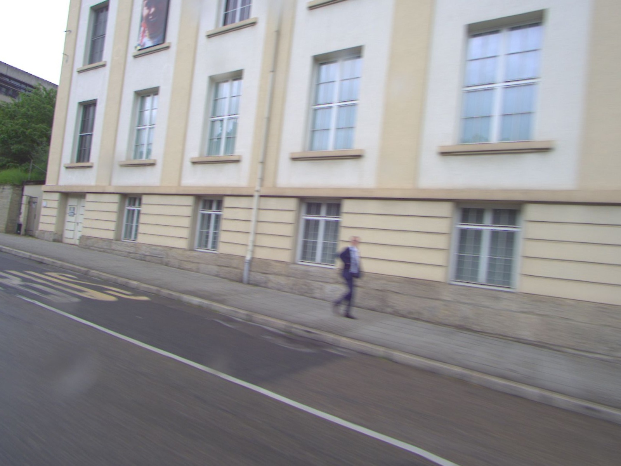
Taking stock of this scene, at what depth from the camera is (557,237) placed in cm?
847

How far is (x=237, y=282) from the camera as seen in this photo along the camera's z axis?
12.3 metres

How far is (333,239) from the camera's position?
11698 mm

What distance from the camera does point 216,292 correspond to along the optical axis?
389 inches

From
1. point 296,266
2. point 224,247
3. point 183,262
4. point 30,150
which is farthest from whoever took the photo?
point 30,150

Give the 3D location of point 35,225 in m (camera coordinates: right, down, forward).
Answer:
(-15.68, -0.43, 21.28)

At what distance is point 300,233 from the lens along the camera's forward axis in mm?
11988

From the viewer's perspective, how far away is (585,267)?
817 cm

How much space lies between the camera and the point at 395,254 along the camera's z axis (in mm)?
10168

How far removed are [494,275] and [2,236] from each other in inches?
859

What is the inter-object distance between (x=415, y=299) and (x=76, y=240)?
1653 cm

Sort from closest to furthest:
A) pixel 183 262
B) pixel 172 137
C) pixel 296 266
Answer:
pixel 296 266 → pixel 183 262 → pixel 172 137

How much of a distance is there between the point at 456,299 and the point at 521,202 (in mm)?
2574

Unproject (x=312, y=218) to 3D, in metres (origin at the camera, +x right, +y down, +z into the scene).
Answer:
(0.04, -0.42, 11.87)

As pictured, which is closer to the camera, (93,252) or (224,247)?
(224,247)

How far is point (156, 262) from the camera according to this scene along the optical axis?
14573 millimetres

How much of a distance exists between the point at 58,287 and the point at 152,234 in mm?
6838

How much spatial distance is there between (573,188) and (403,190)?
3632 millimetres

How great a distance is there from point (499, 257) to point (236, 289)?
6.90m

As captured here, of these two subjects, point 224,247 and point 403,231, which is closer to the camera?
point 403,231

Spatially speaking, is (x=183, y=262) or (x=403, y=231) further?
(x=183, y=262)

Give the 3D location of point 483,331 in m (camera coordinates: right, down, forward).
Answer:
(3.95, 2.17, 8.84)

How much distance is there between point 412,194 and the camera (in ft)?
32.7
